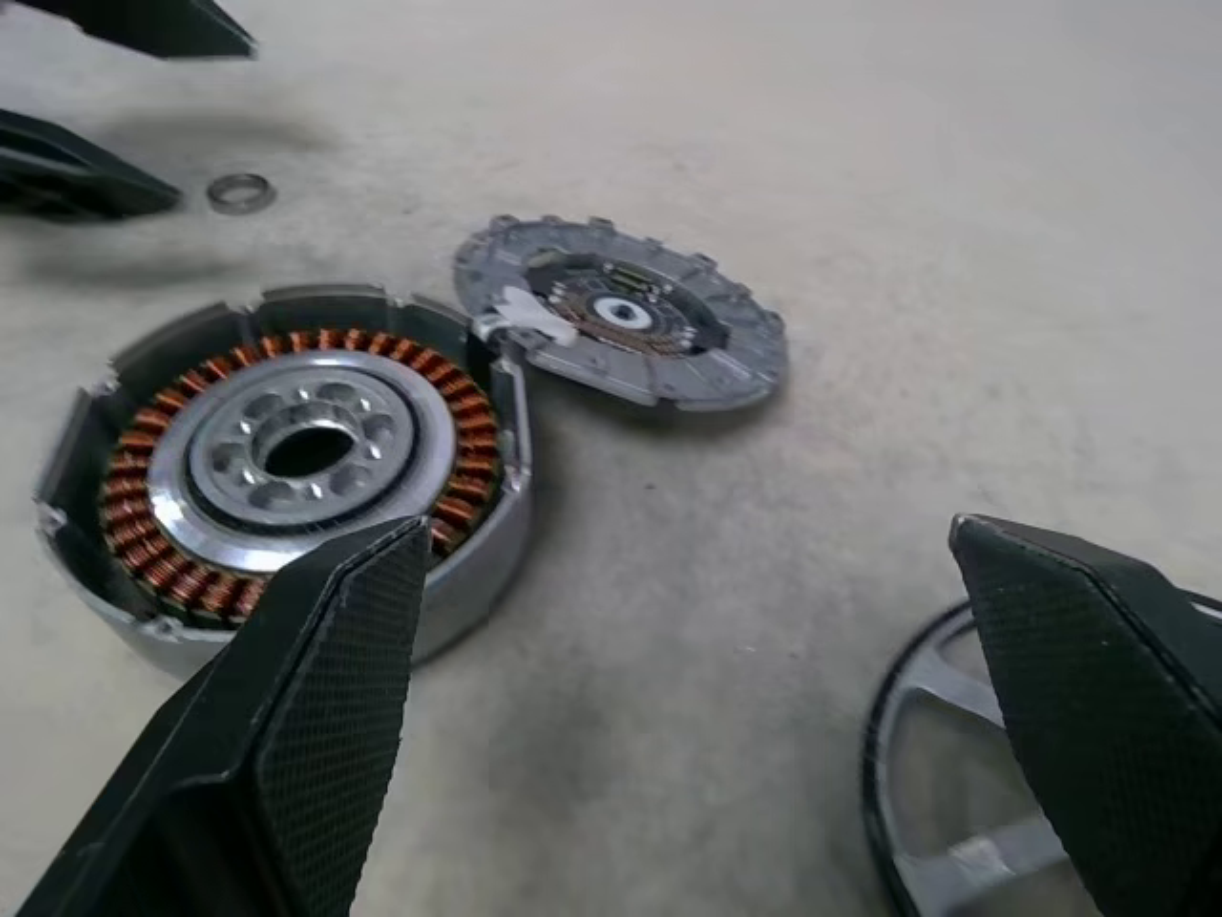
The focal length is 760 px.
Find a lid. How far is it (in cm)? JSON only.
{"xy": [608, 310], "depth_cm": 19.3}
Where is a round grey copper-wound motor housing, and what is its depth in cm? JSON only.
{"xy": [354, 396], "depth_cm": 15.5}
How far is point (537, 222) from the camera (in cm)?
20.7
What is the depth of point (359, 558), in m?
0.08
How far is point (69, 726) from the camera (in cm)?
13.0
